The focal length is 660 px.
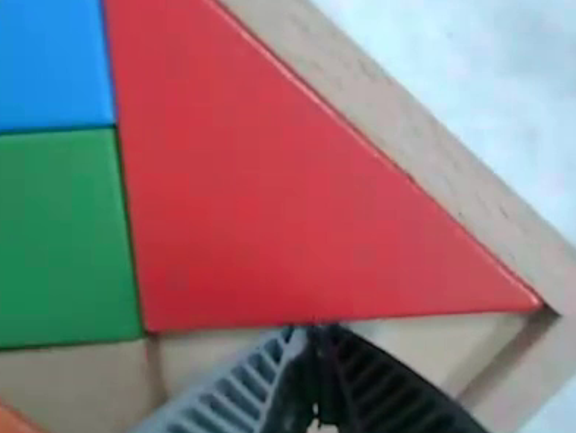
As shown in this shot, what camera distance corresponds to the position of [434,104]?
0.370ft

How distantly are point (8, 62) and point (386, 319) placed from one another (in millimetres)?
72

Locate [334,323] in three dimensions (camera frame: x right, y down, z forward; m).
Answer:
(0.008, 0.019, 0.117)

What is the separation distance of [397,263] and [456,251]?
10mm

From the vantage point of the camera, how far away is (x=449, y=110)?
4.44 inches

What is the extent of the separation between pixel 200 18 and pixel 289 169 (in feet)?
0.088

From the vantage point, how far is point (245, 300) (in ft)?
0.371

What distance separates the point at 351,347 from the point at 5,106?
6.7 centimetres

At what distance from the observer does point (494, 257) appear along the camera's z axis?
0.361 ft

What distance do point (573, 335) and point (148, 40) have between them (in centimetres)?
8.7

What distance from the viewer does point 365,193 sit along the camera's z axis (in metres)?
0.108

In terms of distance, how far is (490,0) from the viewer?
10.9 cm

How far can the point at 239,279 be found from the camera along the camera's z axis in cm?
11.2

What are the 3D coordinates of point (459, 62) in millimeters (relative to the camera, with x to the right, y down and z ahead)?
(29, -26, 111)

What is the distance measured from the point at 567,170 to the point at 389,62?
37mm

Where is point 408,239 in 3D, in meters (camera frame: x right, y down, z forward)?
(0.020, 0.004, 0.109)

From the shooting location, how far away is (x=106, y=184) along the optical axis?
0.357 ft

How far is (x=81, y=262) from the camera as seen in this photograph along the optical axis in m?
0.112
